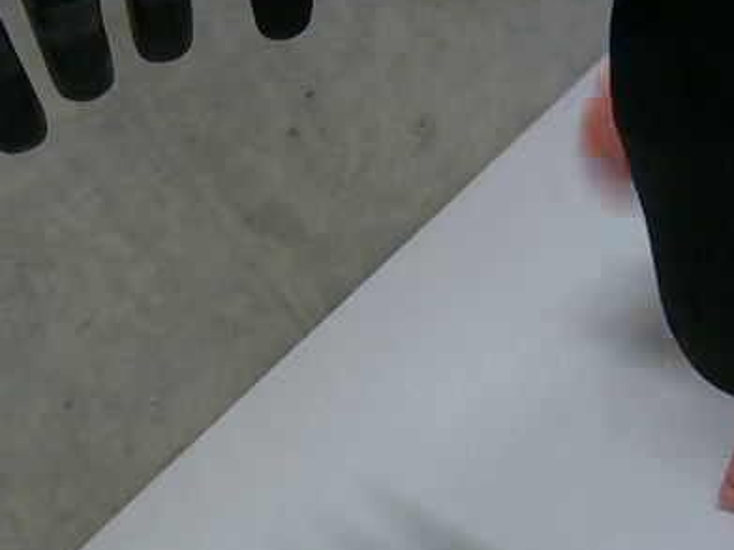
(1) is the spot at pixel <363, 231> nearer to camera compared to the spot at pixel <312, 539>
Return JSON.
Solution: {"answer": false}
